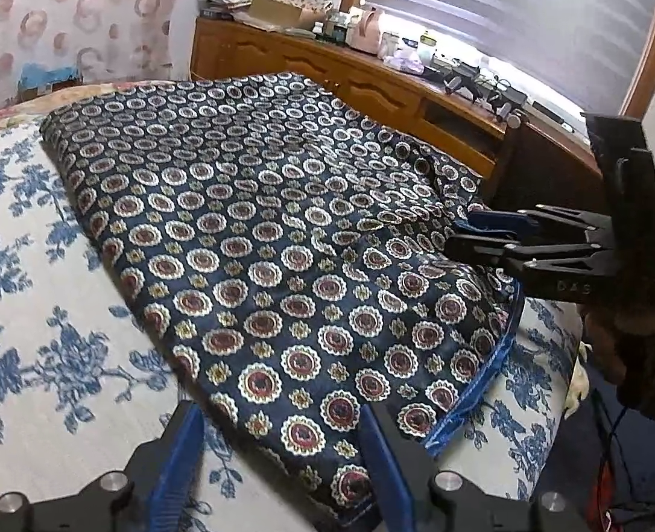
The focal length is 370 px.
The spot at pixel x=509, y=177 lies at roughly 75.6cm from the camera.
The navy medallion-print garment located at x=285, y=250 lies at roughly 19.0cm from the camera.
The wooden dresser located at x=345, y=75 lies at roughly 137.3cm from the camera.
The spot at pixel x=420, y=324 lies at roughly 16.7cm from the camera.
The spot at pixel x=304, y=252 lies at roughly 19.2cm from the camera.
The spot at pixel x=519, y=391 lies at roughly 18.6cm from the camera.
